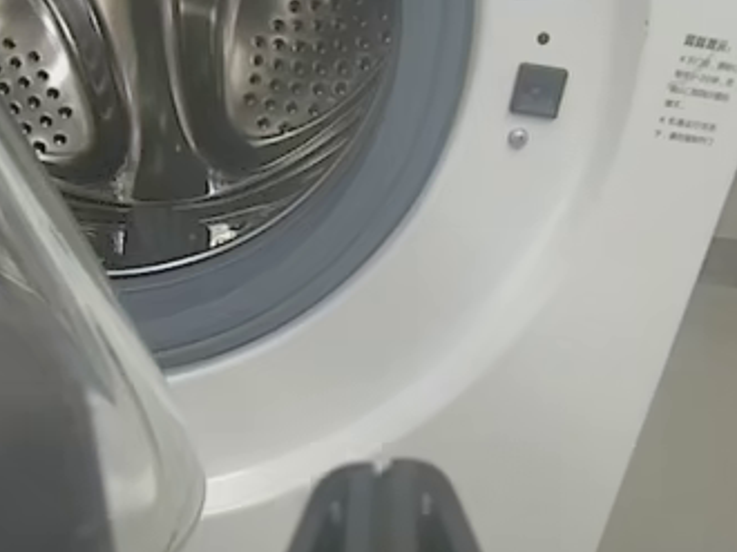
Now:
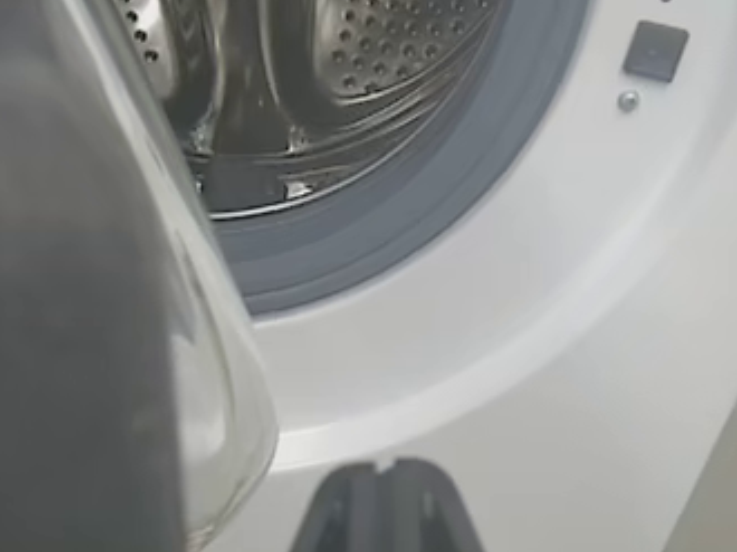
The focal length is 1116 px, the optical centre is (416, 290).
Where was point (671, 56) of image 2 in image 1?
[553, 94]
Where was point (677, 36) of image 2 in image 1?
[557, 75]
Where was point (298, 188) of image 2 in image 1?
[221, 231]
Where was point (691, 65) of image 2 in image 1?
[572, 101]
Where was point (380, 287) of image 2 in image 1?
[298, 330]
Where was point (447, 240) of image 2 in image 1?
[358, 280]
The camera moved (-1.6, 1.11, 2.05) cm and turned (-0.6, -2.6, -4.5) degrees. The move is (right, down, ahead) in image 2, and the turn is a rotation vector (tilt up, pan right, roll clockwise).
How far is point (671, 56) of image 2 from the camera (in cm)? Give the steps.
Match in image 1: (553, 94)
Lens distortion: small
Corrected for the turn = (553, 94) rotated by (0.6, 2.6, 4.5) degrees = (621, 94)
Parallax in x = 621 - 671 = -50 px
Pixels from centre = 621 - 416 = 205 px
Depth = (focal length * move right - pixels from centre * move ahead) / parallax = (1116 * (-1.6) - 205 * 2.05) / (-50) = (-1785.6 - 420.25) / (-50) = -2205.85 / (-50) = 44.1 cm
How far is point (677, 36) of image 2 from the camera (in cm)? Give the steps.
Match in image 1: (557, 75)
Lens distortion: small
Corrected for the turn = (557, 75) rotated by (0.6, 2.6, 4.5) degrees = (626, 75)
Parallax in x = 626 - 677 = -51 px
Pixels from centre = 626 - 416 = 210 px
Depth = (focal length * move right - pixels from centre * move ahead) / parallax = (1116 * (-1.6) - 210 * 2.05) / (-51) = (-1785.6 - 430.5) / (-51) = -2216.1 / (-51) = 43.5 cm
